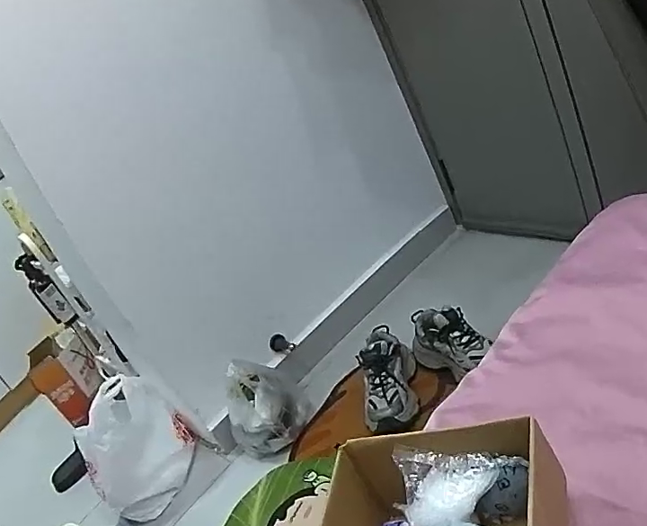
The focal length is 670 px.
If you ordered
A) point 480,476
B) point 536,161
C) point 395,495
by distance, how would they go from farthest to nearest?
1. point 536,161
2. point 395,495
3. point 480,476

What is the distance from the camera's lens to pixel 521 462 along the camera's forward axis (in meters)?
0.456

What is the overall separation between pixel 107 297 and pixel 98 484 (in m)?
0.446

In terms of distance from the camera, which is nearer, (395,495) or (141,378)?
(395,495)

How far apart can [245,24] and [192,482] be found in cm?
107.7

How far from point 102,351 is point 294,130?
2.555ft

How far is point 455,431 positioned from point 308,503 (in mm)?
904

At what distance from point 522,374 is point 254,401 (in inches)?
35.46

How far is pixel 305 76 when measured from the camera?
5.347 feet

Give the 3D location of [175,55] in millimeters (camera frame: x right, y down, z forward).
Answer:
(-339, -464, 1427)

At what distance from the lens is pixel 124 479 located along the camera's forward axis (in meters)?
1.470

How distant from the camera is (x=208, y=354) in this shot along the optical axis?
61.35 inches

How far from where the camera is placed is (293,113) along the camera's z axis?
1.622 meters

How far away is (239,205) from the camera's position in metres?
1.567

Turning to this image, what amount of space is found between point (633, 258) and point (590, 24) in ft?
2.611

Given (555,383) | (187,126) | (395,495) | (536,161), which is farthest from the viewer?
(536,161)

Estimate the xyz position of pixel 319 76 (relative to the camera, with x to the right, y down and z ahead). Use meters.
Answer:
(-0.023, -0.467, 1.651)

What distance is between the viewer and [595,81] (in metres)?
1.336

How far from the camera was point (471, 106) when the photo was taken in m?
1.672

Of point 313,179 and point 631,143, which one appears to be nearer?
point 631,143

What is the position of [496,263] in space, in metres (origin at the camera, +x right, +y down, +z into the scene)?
(0.452, -0.002, 1.733)

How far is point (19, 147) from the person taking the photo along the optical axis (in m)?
1.252

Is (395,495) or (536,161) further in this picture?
(536,161)
